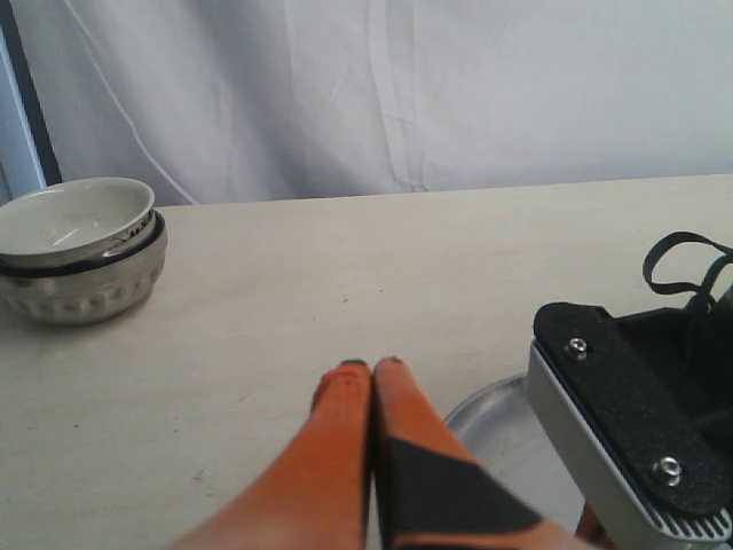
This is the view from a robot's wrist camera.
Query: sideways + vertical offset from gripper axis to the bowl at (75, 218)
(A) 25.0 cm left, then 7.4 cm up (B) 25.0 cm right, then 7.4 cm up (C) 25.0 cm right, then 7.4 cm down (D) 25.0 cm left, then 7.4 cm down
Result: D
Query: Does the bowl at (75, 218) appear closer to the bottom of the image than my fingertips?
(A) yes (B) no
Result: B
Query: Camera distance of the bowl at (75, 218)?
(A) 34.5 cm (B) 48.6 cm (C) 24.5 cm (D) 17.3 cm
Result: B
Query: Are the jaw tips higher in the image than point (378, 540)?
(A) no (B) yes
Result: B
